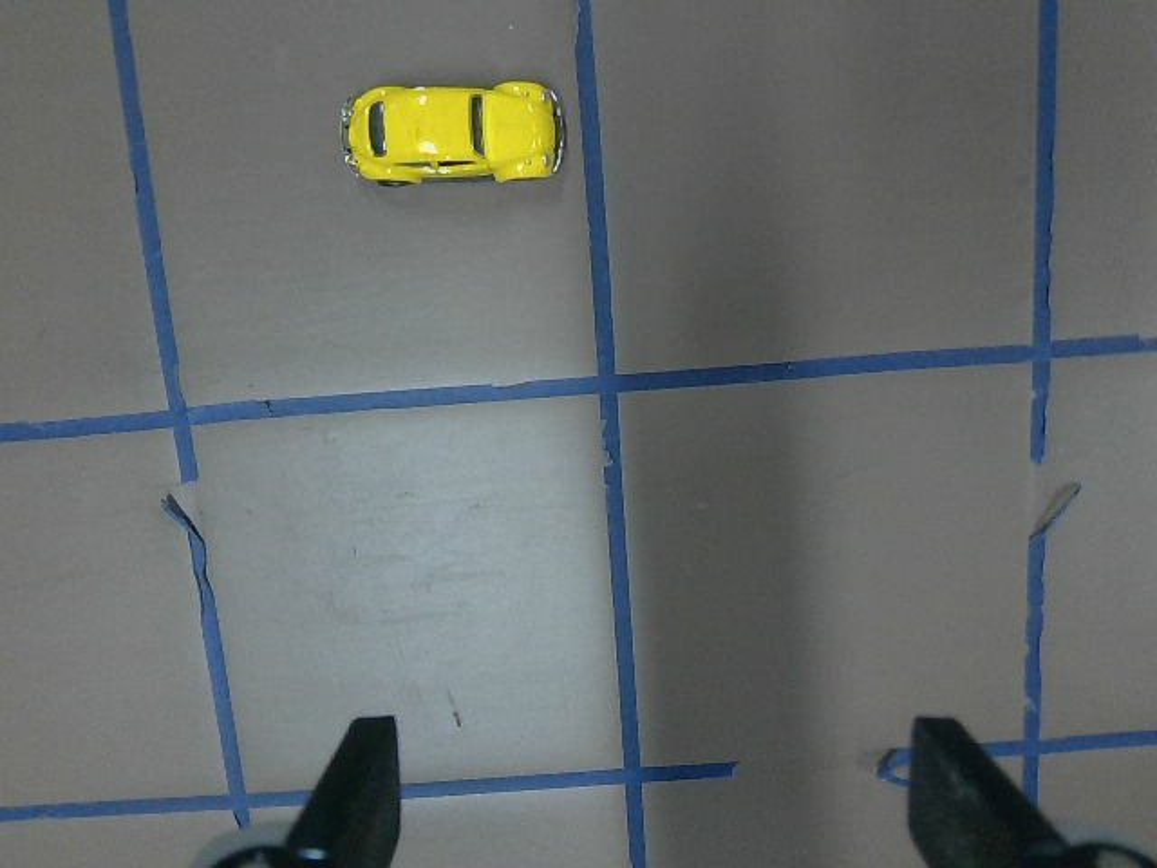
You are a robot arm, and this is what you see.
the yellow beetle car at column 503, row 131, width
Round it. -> Around 4 cm
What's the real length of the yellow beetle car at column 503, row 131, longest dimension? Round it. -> Around 11 cm
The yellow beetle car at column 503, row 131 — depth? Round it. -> Around 42 cm
